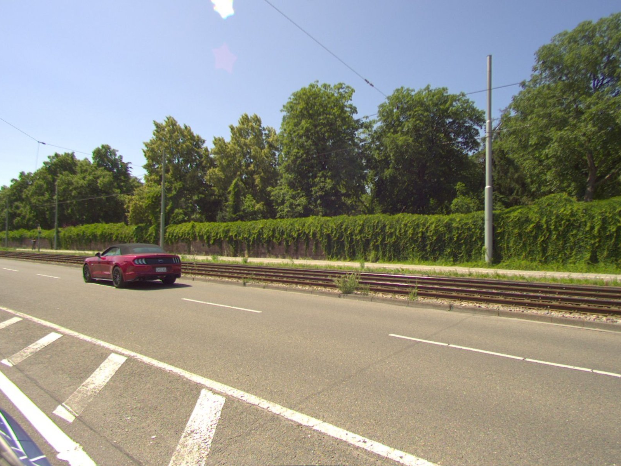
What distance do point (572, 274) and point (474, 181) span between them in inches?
707

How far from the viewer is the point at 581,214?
1709 cm

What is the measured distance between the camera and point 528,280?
1390cm

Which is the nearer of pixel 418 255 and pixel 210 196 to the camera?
pixel 418 255

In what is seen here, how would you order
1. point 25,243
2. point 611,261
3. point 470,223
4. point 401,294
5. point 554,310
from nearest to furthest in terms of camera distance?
1. point 554,310
2. point 401,294
3. point 611,261
4. point 470,223
5. point 25,243

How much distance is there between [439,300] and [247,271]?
11913 mm

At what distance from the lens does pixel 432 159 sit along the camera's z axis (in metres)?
28.9

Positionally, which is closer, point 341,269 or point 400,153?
point 341,269

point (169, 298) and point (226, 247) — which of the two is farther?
point (226, 247)

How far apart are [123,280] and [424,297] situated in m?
9.05

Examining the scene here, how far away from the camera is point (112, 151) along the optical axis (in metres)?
70.1

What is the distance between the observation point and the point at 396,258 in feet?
75.2

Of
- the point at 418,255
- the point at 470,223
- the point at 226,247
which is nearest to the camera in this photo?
the point at 470,223

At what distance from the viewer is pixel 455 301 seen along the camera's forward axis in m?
9.96

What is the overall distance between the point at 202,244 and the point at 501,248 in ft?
83.8

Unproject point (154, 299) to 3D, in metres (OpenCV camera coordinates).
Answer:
(-4.07, 1.67, 10.14)

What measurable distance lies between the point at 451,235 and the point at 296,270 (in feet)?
28.0

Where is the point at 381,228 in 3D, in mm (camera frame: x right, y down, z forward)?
(4330, -265, 23461)

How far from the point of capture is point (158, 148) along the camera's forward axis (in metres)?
44.1

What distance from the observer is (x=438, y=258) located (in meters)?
21.3

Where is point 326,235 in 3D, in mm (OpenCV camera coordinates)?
(1063, 142, 26230)

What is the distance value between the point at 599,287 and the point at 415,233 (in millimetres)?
10383

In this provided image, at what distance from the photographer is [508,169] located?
39.8 metres
